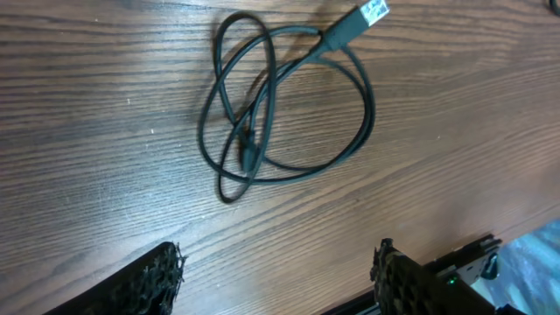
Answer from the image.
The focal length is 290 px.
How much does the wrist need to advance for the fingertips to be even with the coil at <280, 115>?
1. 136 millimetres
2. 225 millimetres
1
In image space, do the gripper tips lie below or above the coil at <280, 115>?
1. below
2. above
1
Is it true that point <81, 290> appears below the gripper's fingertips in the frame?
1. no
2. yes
2
